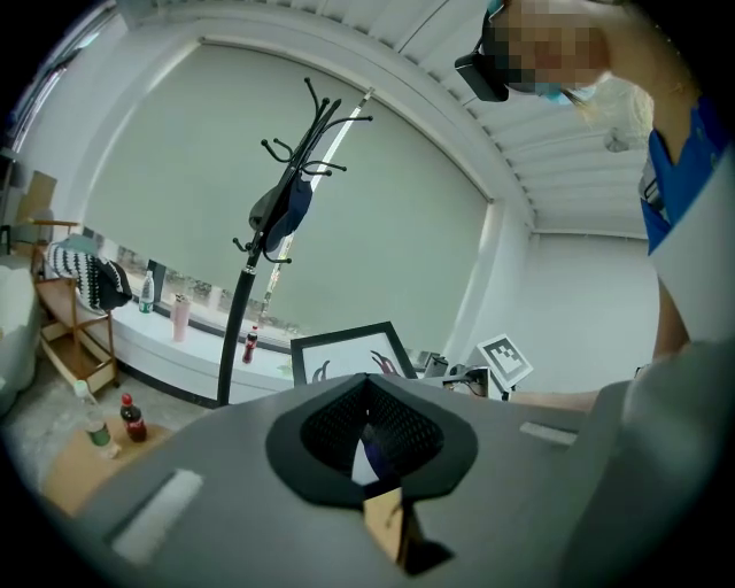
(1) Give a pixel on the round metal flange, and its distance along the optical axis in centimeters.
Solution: not found
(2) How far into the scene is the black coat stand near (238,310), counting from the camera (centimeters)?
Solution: 50.1 cm
